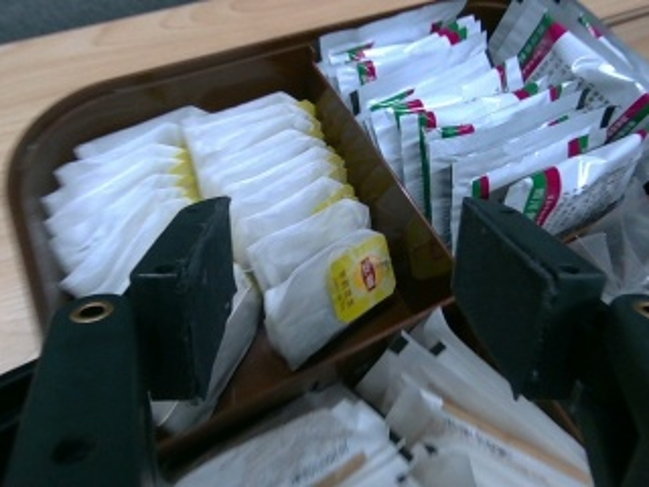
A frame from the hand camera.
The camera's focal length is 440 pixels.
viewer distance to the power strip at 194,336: not found
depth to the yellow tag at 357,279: 6.9 inches
